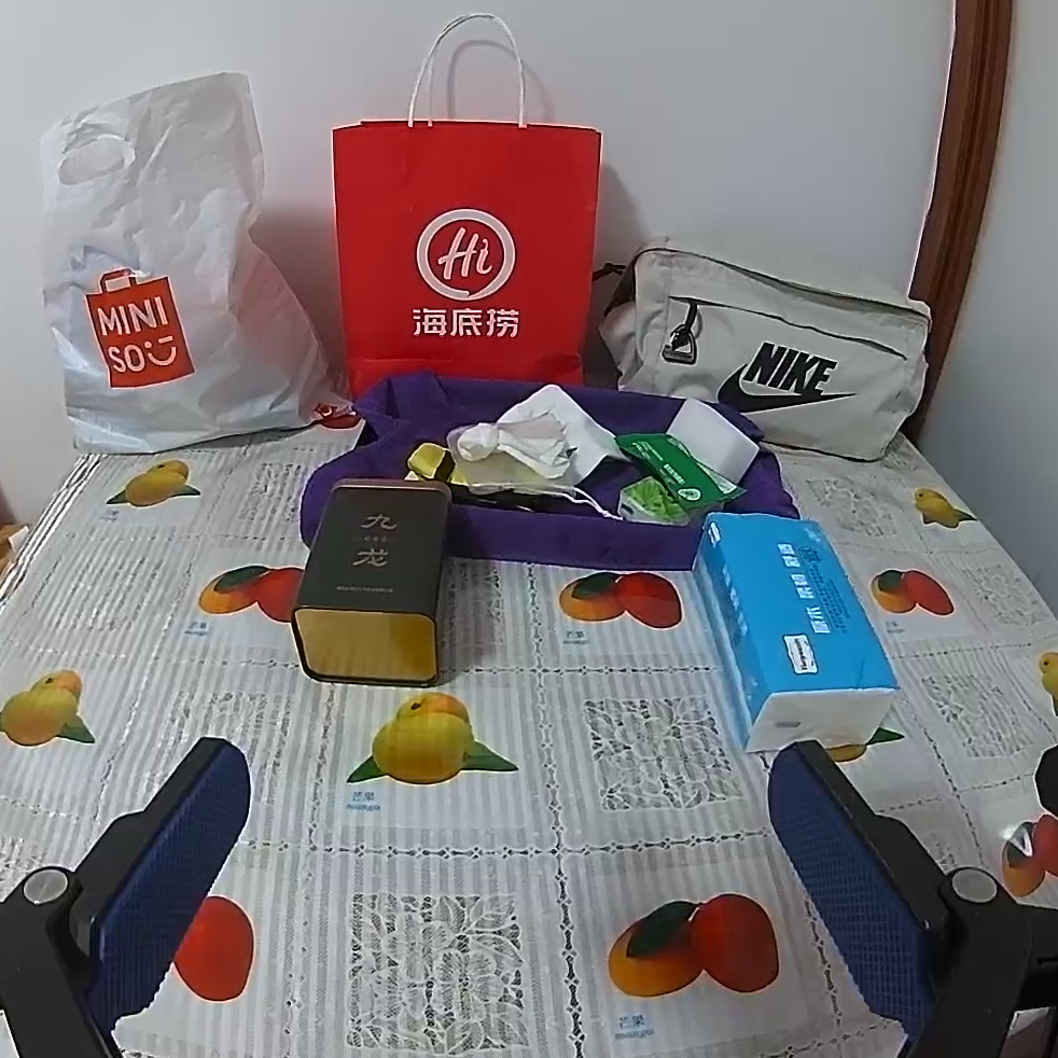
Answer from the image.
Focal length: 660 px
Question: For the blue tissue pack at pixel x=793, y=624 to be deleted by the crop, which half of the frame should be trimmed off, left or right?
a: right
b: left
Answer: a

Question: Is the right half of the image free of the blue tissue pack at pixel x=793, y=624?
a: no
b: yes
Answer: a

